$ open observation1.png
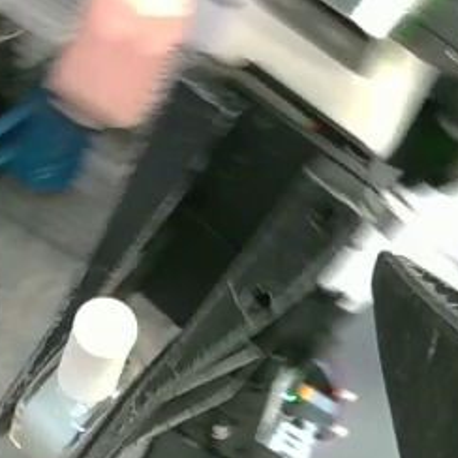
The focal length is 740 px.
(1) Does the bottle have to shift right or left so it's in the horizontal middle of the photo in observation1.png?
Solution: right
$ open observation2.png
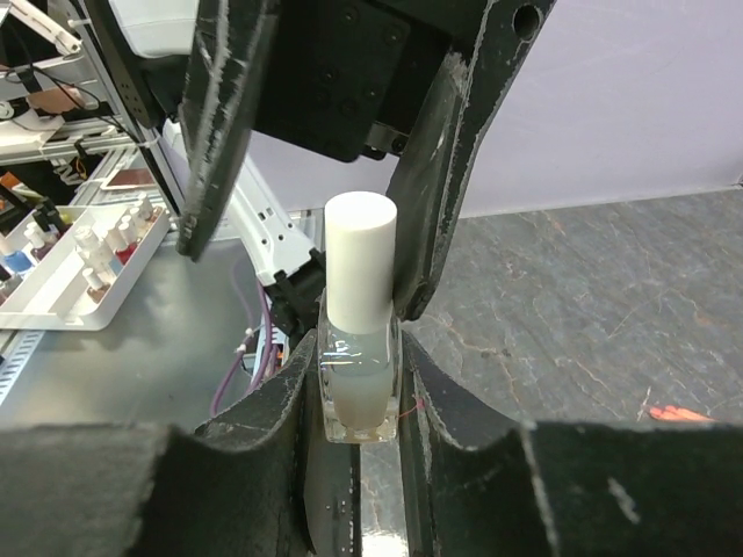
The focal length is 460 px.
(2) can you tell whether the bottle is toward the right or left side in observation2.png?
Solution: left
